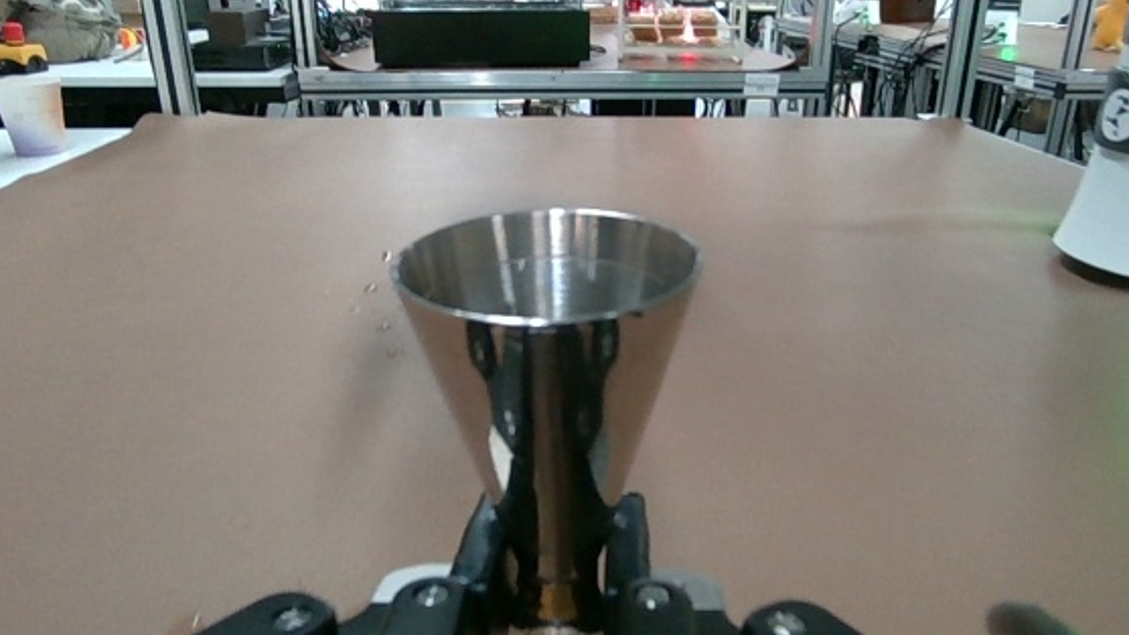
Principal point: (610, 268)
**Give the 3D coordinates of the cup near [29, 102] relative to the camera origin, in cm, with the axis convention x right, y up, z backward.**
(-70.2, 20.1, -94.0)

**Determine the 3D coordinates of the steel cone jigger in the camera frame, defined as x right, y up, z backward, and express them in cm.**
(-0.4, -0.5, -13.4)

